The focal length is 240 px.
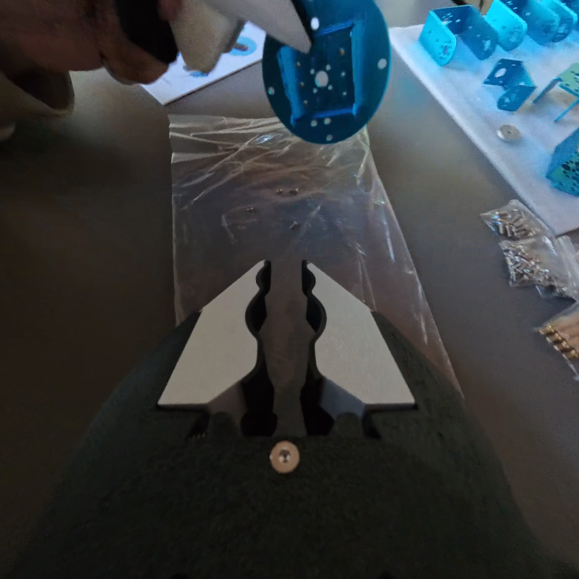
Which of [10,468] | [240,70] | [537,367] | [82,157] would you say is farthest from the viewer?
[240,70]

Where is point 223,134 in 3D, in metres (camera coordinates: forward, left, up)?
(0.227, 0.061, 0.145)

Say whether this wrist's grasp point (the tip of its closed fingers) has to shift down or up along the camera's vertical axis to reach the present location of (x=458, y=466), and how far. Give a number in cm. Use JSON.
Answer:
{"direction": "down", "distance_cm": 5.3}

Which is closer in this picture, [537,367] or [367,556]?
[367,556]

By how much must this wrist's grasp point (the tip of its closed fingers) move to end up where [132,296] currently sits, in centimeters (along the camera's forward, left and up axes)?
(1.4, 10.7, -2.0)

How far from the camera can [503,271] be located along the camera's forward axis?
7.50 inches

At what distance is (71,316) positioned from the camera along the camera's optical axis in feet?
0.521

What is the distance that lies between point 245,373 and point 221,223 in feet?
0.489

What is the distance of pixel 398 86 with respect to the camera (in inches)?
10.54

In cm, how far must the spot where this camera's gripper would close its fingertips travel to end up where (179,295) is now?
8.0

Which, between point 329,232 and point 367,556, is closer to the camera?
point 367,556

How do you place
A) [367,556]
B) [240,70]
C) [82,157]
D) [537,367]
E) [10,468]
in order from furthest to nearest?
[240,70], [82,157], [537,367], [10,468], [367,556]

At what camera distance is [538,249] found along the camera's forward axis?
19.0cm

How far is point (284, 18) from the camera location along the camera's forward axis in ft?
0.412

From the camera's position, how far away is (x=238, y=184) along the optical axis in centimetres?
20.7

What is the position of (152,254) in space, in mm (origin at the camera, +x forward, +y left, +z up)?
(178, 100, 25)

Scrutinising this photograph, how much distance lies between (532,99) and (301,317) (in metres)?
0.357

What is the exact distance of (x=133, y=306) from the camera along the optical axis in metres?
0.164

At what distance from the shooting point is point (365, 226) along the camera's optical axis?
0.198 metres

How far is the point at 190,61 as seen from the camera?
0.494 ft

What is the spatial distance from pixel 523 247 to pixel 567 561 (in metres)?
0.192

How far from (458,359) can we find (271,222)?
167 millimetres

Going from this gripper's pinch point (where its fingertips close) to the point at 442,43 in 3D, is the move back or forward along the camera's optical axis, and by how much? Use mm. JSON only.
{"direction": "forward", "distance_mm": 117}

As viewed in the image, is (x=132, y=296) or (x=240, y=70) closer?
(x=132, y=296)

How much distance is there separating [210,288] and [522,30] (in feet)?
1.485

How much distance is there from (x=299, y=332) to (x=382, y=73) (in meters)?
0.162

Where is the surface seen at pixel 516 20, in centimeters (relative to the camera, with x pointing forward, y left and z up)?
(28.1, -26.2, 31.1)
